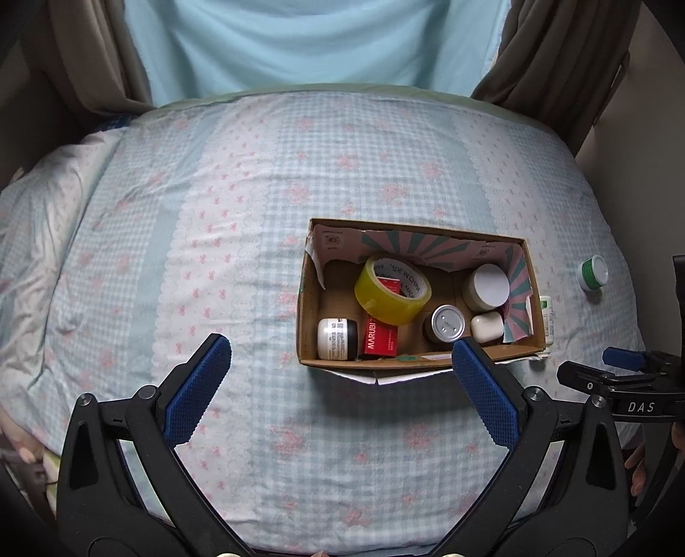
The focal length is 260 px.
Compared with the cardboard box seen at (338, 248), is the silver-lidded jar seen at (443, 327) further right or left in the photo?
right
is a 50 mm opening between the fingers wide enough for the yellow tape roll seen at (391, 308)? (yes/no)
No
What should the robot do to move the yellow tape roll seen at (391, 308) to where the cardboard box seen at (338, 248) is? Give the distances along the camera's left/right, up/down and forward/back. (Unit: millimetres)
63 left, 73 up, 63 forward
